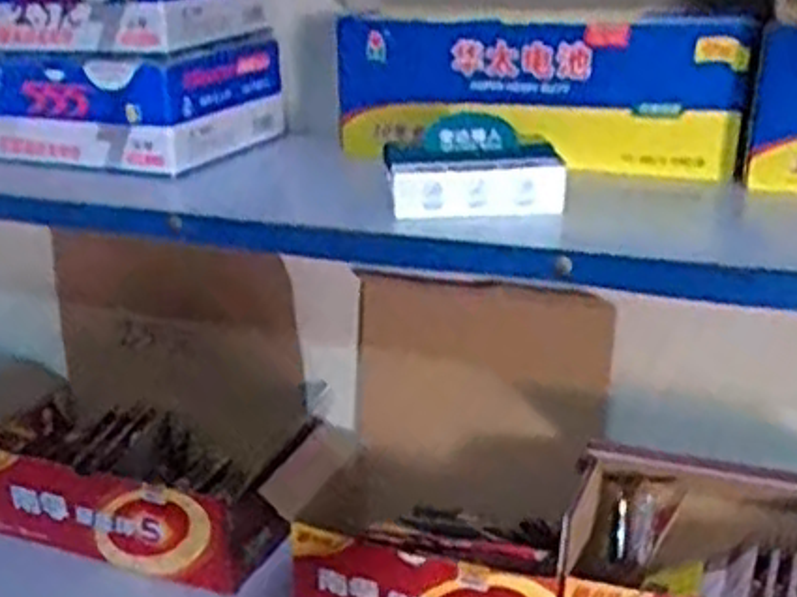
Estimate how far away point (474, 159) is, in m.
0.544
